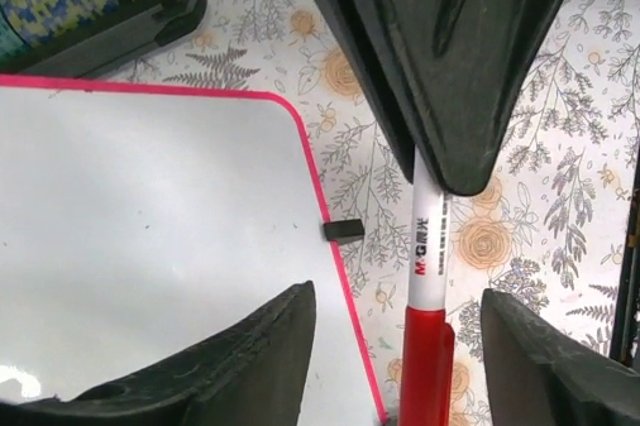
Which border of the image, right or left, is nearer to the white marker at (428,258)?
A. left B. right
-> B.
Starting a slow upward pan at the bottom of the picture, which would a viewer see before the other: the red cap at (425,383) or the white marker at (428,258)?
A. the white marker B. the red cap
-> B.
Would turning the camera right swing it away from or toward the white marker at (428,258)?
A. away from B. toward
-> B.
